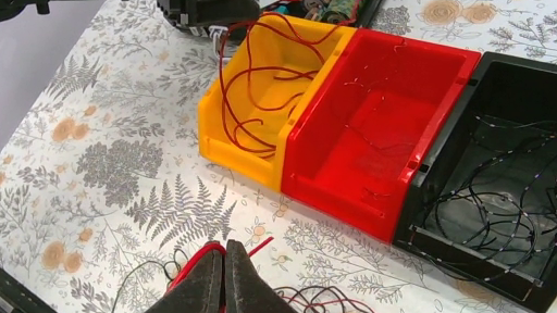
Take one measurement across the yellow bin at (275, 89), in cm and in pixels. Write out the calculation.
Actual size ≈ 17.1 cm
Edge pixels: (229, 168), (293, 33)
Apparent size = sqrt((293 - 229)^2 + (168 - 33)^2) = 149 px
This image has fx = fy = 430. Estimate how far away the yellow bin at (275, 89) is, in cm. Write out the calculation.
Distance from the camera = focal length * actual size / apparent size = 430 * 17.1 / 149 = 49.3 cm
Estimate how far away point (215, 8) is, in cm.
41.1
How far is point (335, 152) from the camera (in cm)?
46.7
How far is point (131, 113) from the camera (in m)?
0.640
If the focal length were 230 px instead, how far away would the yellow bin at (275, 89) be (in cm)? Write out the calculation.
Distance from the camera = focal length * actual size / apparent size = 230 * 17.1 / 149 = 26.4 cm
